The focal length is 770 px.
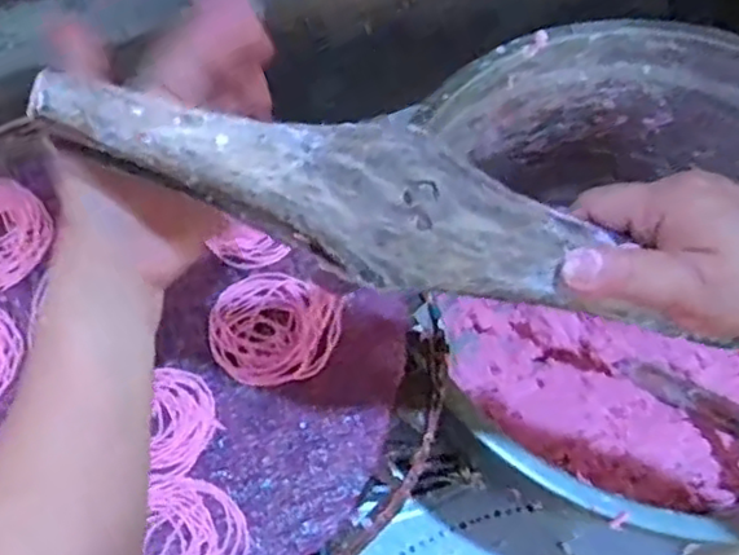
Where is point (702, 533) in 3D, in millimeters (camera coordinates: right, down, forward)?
(196, 157, 486)

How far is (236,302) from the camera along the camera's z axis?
48.8 cm

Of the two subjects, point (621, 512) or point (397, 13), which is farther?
point (397, 13)

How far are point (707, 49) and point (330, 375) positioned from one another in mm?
440

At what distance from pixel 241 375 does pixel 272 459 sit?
5.7 cm

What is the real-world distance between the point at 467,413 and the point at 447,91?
267 mm

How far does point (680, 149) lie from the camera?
2.515 feet

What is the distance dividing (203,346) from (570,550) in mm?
364

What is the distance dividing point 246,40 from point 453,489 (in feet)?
1.413

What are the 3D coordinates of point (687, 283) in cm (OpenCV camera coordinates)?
(12.4, 0.5, 33.2)

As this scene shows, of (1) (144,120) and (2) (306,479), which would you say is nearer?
(1) (144,120)

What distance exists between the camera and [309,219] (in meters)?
0.313

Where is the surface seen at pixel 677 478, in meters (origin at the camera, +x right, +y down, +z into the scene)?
(0.225, 0.153, 0.604)

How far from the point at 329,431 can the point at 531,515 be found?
27.4cm

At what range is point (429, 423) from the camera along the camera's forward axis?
0.465 meters

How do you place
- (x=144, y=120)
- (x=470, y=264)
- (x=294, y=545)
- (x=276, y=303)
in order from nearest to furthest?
1. (x=144, y=120)
2. (x=470, y=264)
3. (x=294, y=545)
4. (x=276, y=303)

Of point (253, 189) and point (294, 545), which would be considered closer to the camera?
point (253, 189)

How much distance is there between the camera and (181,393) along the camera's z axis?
0.454 m

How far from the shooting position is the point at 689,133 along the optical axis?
75.4cm

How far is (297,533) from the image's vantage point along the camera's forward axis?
426 millimetres

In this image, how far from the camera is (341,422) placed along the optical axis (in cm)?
45.6

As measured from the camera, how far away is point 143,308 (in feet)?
1.144

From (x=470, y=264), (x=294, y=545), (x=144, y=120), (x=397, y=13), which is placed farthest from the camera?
(x=397, y=13)
